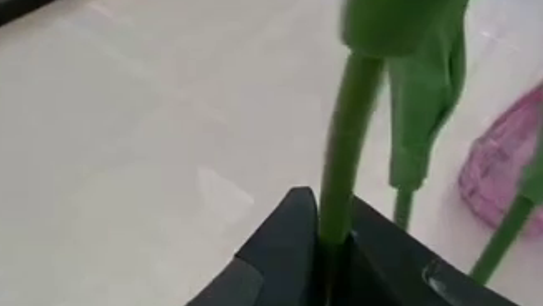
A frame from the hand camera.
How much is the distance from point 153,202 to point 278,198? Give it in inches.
About 3.0 inches.
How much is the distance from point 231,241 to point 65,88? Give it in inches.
About 6.7 inches.
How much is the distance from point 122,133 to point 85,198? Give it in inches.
About 2.2 inches.
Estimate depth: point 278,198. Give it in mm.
About 342 millimetres.
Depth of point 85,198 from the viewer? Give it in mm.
About 325 millimetres.
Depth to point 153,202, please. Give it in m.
About 0.329 metres.
